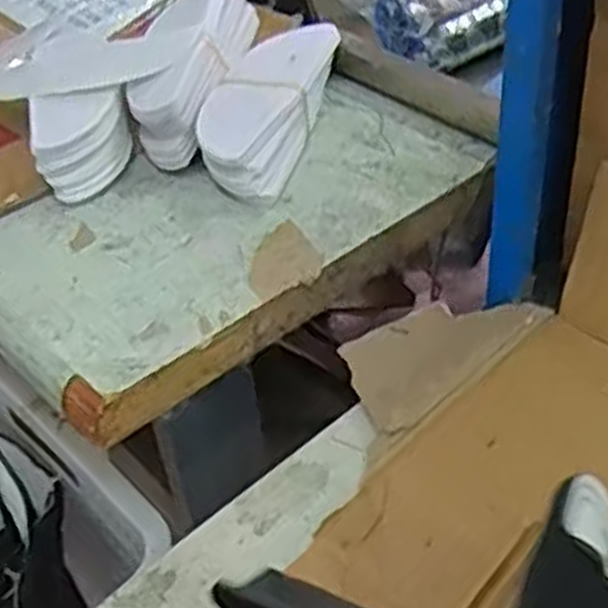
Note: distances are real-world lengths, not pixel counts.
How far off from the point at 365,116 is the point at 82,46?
282mm

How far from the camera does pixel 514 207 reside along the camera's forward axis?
618 millimetres

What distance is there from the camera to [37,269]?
67.7 centimetres

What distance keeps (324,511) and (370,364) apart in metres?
0.113

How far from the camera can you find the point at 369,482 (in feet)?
1.850

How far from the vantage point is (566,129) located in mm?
591

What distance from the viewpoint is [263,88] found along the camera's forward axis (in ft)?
2.578

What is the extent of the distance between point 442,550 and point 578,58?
0.319 meters

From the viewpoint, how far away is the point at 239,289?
0.642 metres

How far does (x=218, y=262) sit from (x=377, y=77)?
0.294m

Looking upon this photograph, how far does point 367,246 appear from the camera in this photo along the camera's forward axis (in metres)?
0.679

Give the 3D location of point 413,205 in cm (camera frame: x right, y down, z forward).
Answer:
(8.7, -7.8, 70.4)

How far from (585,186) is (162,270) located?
31.2cm

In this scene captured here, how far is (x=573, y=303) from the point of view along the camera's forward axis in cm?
64.9

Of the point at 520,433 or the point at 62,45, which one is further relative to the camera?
the point at 62,45

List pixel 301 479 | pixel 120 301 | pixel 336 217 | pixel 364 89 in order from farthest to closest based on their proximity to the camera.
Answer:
pixel 364 89 > pixel 336 217 > pixel 120 301 > pixel 301 479

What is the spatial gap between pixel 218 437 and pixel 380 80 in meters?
0.401

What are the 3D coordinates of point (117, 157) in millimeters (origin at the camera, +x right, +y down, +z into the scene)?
(-155, -122, 761)

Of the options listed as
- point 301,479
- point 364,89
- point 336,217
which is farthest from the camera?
point 364,89

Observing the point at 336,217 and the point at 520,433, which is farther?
the point at 336,217

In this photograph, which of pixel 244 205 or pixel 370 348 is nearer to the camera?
pixel 370 348

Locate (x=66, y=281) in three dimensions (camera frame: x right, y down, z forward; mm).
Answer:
(-170, -16, 658)

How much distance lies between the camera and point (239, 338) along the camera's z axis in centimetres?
62.8
